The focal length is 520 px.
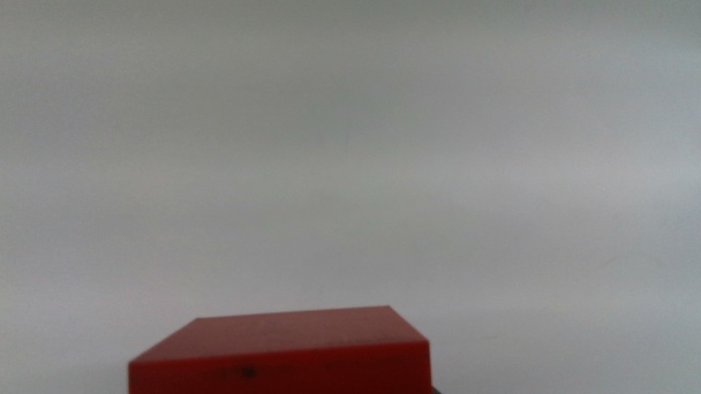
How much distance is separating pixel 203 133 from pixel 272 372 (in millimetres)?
112

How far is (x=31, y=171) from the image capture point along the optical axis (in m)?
0.202

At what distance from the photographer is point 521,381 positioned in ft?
0.622

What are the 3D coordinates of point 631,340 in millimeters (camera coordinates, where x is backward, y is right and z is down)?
(-188, 102, 52)

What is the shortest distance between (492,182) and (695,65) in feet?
0.277

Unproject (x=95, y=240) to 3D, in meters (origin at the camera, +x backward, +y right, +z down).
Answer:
(-0.200, -0.097, 0.016)

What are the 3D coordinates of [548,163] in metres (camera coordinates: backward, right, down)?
(-0.191, 0.073, -0.013)

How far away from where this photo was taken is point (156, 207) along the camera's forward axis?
200 mm

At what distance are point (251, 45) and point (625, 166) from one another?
0.477 ft

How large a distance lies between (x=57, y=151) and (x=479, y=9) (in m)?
0.168

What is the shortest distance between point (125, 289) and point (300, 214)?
7.2 cm

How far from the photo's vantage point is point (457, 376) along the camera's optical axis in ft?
0.627

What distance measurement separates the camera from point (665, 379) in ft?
0.614

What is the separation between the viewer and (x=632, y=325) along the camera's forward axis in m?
0.188

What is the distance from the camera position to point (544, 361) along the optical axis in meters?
0.190

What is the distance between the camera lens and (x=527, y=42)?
7.57 inches

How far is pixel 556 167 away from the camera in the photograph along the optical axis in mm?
191

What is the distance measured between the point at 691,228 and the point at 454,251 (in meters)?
0.085
